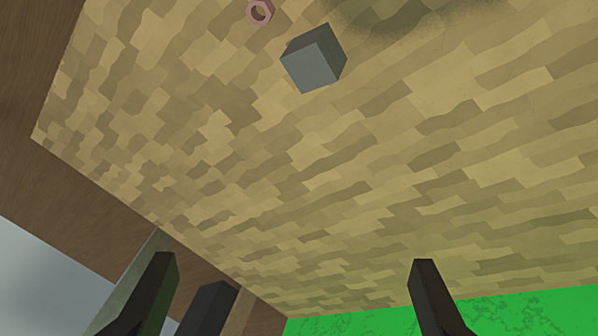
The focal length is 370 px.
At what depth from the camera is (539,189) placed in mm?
444

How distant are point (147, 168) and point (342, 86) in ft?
1.400

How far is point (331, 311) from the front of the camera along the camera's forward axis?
878 mm

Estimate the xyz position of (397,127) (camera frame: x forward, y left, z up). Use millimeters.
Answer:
(445, -119, 49)

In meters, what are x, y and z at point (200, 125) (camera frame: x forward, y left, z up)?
(0.553, 0.148, 0.064)

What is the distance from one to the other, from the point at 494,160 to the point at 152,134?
0.505 metres

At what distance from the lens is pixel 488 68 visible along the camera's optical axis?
0.362 meters

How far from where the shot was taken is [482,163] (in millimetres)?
444

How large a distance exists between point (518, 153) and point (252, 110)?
32.9cm

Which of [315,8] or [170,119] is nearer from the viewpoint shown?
[315,8]

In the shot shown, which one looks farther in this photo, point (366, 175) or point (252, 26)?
point (366, 175)

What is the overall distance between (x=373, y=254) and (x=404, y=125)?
29.6 centimetres

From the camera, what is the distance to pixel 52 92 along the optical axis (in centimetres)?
61.0

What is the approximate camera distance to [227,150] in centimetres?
57.5

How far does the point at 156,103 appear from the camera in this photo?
1.799 ft

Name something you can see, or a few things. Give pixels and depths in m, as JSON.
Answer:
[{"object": "nut", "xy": [258, 17], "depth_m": 0.392}, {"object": "cube", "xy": [314, 59], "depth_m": 0.363}]

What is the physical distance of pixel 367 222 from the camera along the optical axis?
0.593 m

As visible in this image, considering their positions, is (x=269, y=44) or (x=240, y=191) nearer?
(x=269, y=44)
